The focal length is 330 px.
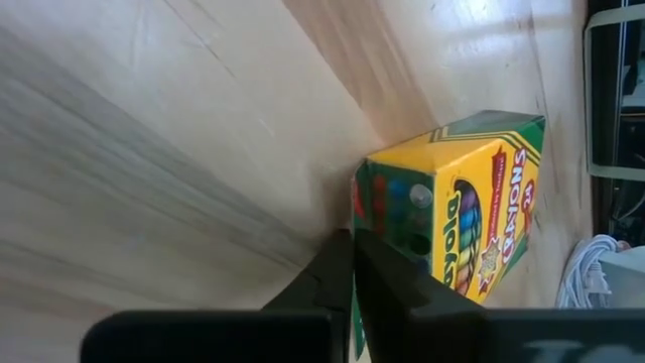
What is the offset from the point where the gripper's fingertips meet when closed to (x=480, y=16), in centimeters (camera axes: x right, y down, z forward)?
(5.4, -8.8, 2.3)

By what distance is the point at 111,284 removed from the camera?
0.207ft

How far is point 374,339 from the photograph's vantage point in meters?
0.079

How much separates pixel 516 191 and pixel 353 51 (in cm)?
9.6

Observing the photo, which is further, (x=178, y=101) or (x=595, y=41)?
(x=595, y=41)

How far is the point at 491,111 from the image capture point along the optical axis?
0.503 feet

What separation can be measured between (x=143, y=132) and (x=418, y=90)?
0.287 feet

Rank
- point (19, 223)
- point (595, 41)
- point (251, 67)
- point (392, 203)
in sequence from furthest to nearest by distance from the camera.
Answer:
point (595, 41)
point (392, 203)
point (251, 67)
point (19, 223)

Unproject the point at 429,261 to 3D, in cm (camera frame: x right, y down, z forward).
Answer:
(3.1, 2.2, 9.5)

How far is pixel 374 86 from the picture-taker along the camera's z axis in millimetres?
98

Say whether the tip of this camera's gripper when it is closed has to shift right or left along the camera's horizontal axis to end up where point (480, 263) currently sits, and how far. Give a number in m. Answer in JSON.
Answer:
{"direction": "right", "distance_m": 0.048}

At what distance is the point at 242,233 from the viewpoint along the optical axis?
0.079 metres

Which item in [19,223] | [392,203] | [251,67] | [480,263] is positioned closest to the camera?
[19,223]

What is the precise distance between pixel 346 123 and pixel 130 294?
0.067 m

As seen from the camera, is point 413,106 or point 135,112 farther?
point 413,106

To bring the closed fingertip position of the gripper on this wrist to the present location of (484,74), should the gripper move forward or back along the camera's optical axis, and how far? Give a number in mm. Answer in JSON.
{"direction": "forward", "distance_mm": 34}

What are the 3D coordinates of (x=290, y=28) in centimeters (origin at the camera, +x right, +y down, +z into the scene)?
(-0.8, -3.7, 7.7)

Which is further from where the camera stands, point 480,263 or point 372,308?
point 480,263

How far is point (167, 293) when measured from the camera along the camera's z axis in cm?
7.0

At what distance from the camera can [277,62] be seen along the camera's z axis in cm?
7.7

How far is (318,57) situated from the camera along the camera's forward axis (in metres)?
0.084

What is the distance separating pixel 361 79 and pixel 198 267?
0.066 m

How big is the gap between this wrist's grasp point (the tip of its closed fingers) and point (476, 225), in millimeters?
43

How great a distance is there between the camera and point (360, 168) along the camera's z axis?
0.328 feet

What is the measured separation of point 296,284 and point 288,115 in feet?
0.133

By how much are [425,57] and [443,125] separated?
30 mm

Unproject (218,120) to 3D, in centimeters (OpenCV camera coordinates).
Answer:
(-2.3, -1.4, 7.0)
